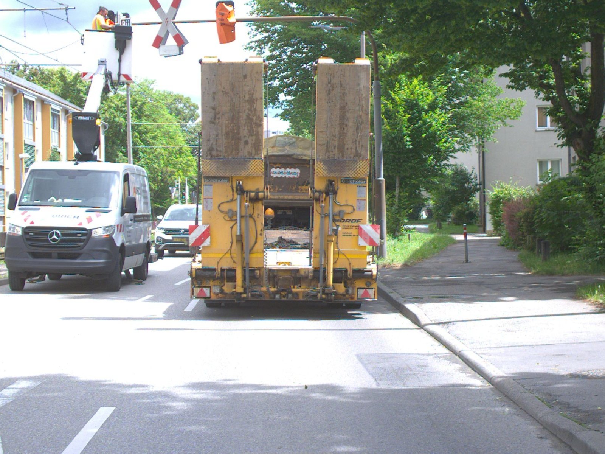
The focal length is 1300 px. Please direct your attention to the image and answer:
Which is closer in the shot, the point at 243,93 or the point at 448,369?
the point at 448,369

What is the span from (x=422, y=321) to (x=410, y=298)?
2.74 meters

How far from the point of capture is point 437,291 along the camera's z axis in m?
21.7

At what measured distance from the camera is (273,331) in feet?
52.9

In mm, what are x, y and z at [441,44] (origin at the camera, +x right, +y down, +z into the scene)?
(2518, -3276, 23405)

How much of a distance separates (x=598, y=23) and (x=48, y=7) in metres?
21.6

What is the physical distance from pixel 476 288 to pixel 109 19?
12487 millimetres

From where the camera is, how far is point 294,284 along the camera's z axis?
1725 centimetres

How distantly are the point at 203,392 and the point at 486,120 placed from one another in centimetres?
4636

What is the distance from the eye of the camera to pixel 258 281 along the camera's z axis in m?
17.0

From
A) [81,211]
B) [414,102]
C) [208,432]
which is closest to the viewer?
[208,432]

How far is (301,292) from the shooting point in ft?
56.1

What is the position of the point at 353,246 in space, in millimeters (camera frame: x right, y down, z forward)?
(667, 256, 17007)

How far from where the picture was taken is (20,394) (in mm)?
10551

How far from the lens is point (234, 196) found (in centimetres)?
1697

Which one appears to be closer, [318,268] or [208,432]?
[208,432]

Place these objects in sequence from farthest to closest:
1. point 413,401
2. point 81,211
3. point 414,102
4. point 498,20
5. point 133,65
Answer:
1. point 414,102
2. point 133,65
3. point 498,20
4. point 81,211
5. point 413,401

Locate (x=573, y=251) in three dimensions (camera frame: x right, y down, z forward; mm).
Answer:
(6160, 554, 29476)

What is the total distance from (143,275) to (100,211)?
9.14ft

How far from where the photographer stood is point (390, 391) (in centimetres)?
1097

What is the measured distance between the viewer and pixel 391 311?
19207mm

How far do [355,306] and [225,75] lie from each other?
13.0ft
